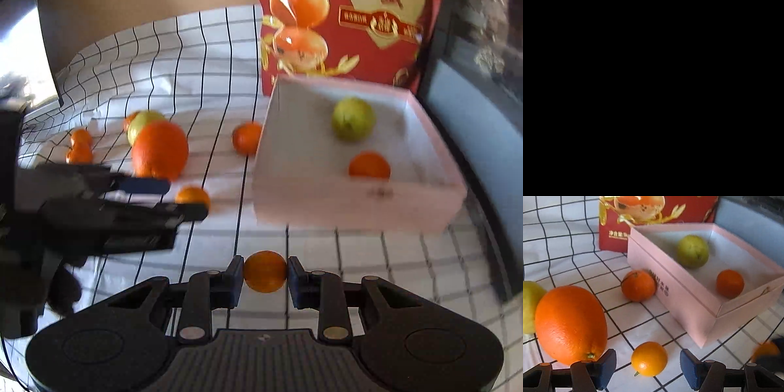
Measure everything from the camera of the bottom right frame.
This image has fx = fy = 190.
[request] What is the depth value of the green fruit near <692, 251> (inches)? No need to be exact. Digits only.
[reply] 12
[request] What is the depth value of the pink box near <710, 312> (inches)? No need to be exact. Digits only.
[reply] 7
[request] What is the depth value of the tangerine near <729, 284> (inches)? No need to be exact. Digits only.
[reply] 10
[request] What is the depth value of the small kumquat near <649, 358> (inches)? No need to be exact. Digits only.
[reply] 6
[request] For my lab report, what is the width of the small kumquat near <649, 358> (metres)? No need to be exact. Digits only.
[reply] 0.03
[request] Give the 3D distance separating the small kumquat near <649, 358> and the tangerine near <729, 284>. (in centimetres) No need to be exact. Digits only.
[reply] 18
